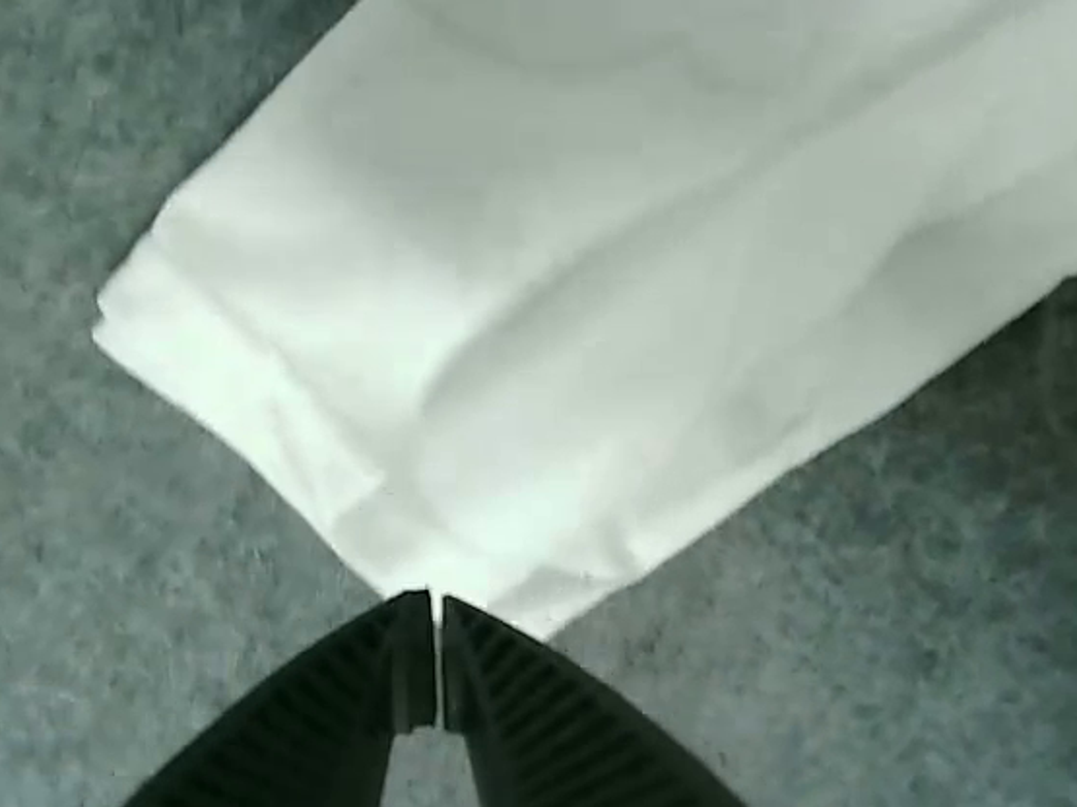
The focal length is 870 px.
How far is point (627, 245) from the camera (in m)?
0.189
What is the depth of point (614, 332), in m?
0.195
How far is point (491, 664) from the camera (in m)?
0.118
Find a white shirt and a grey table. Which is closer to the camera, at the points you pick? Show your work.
White shirt: pixel (643, 291), depth ≈ 19.1 cm
Grey table: pixel (24, 584), depth ≈ 23.3 cm
Depths: 19.1 < 23.3
Answer: white shirt
